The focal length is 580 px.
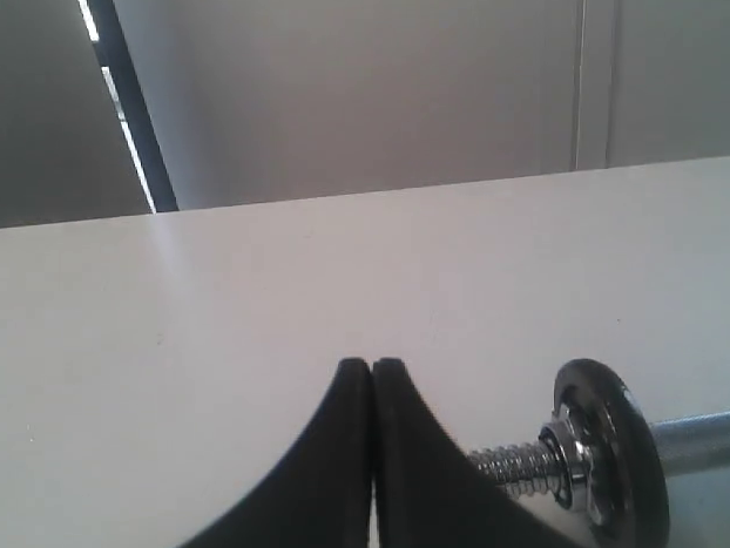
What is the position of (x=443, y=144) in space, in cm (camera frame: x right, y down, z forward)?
(12.4, -20.6, 91.1)

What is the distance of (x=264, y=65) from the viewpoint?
0.880 m

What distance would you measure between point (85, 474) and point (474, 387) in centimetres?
22.7

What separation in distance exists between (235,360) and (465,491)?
353 millimetres

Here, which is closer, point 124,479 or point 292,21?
point 124,479

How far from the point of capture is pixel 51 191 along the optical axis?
957mm

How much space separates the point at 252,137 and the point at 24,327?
0.542 meters

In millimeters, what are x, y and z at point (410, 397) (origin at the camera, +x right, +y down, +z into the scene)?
(7, 20, 96)

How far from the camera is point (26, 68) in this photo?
2.867 ft

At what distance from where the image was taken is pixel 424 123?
35.42 inches

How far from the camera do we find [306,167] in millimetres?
960

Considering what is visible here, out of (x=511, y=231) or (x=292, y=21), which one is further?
(x=292, y=21)

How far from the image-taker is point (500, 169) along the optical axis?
921 millimetres

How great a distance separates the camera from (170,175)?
3.254 ft

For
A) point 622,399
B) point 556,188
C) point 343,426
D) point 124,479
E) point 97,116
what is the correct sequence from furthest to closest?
point 97,116
point 556,188
point 124,479
point 622,399
point 343,426

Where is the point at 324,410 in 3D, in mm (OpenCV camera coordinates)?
(-6, 22, 93)

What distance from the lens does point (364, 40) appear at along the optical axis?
849 millimetres

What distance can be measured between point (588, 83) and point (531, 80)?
0.269 feet

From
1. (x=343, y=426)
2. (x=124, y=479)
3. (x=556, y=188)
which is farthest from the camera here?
(x=556, y=188)

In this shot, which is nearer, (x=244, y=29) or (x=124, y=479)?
(x=124, y=479)

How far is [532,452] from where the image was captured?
0.209 m

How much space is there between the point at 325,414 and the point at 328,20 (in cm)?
84.7

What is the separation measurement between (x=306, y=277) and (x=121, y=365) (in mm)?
168
